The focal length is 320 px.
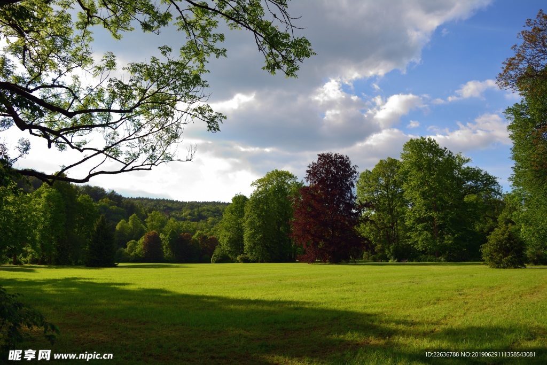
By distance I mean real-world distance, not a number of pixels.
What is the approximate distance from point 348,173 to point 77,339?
35369 millimetres

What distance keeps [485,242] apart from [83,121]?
49.5m

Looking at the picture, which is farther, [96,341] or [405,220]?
[405,220]

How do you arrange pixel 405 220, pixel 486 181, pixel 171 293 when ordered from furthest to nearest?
pixel 486 181, pixel 405 220, pixel 171 293

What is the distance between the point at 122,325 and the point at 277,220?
5025cm

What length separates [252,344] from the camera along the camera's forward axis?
22.0ft

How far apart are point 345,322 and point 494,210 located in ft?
183

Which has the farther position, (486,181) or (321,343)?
(486,181)

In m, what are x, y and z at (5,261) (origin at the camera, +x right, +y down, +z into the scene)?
(-32.77, 9.65, 39.59)

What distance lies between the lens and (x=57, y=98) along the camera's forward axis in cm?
1112

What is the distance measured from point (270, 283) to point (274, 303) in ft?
19.2

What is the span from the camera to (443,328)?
766 cm

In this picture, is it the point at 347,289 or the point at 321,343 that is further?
the point at 347,289

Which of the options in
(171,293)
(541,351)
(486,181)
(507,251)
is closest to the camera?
(541,351)

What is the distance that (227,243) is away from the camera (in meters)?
62.0

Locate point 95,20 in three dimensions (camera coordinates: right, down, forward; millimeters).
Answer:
(-5609, -5096, 10211)

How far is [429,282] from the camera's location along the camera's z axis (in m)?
15.9

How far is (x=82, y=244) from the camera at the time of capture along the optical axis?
46.8 m

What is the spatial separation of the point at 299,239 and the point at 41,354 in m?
33.8

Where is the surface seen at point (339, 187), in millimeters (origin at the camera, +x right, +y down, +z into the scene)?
(7939, 643, 39031)

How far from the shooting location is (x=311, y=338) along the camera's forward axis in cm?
716

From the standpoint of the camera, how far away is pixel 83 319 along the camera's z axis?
8875 millimetres

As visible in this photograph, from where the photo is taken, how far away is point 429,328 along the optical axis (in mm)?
7734
